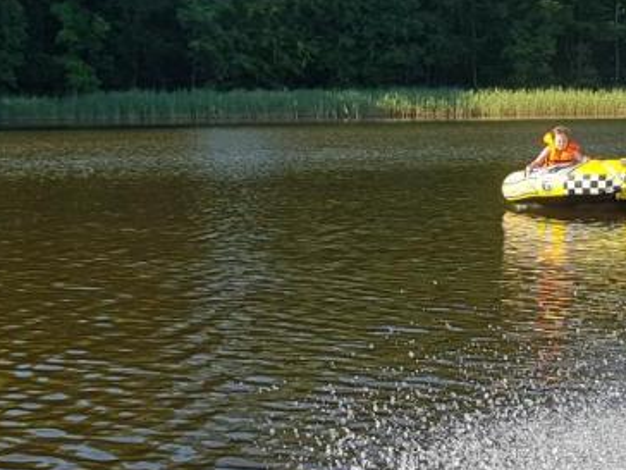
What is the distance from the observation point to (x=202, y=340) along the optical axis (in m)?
11.2

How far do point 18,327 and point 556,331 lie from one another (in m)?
4.45

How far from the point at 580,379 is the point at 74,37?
52.2 m

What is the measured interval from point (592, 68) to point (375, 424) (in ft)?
210

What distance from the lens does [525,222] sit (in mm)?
18916

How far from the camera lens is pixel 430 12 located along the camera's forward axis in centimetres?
6720

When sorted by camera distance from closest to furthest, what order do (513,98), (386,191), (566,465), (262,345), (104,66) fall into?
(566,465) → (262,345) → (386,191) → (513,98) → (104,66)

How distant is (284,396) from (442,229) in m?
9.07

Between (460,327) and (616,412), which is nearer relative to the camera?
(616,412)

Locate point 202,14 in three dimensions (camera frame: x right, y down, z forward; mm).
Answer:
(-4599, -9346, 60196)

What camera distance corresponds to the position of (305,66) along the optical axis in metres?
62.9

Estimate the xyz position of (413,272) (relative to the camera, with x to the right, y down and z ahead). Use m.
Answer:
(1.06, 0.40, 14.47)

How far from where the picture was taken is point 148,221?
768 inches

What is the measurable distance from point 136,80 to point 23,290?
4895 centimetres

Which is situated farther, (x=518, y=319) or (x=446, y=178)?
(x=446, y=178)

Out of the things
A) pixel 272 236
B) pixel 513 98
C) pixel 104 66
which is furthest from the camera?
pixel 104 66

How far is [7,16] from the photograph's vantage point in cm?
5739

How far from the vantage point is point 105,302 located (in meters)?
13.0

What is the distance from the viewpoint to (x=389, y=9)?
6556 cm

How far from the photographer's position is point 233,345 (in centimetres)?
1093

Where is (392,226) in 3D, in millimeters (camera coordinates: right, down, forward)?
(1074, -112, 18380)

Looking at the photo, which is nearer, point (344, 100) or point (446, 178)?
point (446, 178)

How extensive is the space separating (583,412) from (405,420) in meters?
1.14
